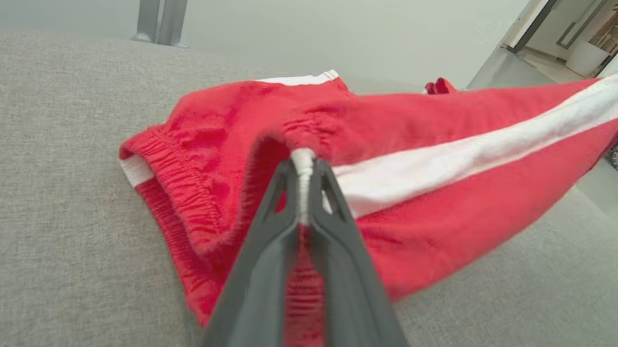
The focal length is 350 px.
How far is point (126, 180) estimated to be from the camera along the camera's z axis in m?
0.202

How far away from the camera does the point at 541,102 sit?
21.1cm

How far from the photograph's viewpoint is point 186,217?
16.8 centimetres

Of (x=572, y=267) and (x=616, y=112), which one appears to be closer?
(x=616, y=112)

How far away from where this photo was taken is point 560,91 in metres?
0.226

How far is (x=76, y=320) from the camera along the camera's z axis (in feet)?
0.472

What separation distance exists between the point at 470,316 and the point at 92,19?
0.686m

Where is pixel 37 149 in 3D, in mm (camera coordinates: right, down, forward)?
(-159, -14, 192)

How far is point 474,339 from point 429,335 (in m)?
0.037

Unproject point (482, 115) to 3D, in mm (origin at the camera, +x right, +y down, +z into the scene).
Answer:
(91, -31, 182)

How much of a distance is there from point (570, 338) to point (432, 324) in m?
0.140

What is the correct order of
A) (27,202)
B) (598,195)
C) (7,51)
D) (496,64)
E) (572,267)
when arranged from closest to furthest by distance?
(27,202), (7,51), (572,267), (598,195), (496,64)

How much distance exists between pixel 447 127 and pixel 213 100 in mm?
134

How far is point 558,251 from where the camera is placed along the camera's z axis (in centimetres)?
35.2

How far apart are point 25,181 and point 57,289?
0.223 ft

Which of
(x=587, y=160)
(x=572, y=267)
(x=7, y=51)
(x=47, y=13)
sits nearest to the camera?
(x=587, y=160)

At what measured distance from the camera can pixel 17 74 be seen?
9.11 inches

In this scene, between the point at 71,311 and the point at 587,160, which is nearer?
the point at 71,311

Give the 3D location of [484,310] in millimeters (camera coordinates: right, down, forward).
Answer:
(123, 96, 251)

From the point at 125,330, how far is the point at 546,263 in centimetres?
34.8

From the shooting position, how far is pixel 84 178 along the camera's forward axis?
0.626 ft

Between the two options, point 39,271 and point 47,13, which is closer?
point 39,271

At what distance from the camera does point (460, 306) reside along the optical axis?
243mm
